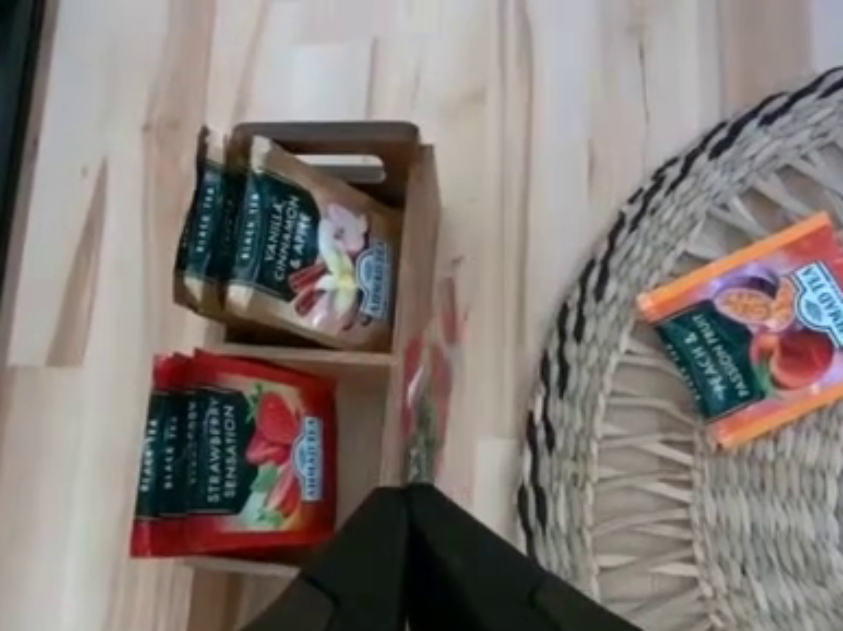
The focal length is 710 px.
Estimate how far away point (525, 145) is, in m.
0.31
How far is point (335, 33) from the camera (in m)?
0.34
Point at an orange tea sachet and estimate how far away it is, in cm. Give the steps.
Location: (782, 337)
Endpoints: (742, 251), (814, 408)
Span in pixels = √((814 - 742)² + (408 - 251)²) = 173 px
True span ≈ 6.5 cm
Distance from the camera = focal length · true span / span in pixels = 710 · 6.5 / 173 = 26.7 cm
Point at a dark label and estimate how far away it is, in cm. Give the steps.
Location: (704, 337)
Endpoints: (691, 307), (743, 406)
Span in pixels = √((743 - 691)² + (406 - 307)²) = 112 px
True span ≈ 4.2 cm
Distance from the camera = focal length · true span / span in pixels = 710 · 4.2 / 112 = 26.6 cm
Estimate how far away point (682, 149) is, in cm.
29.3
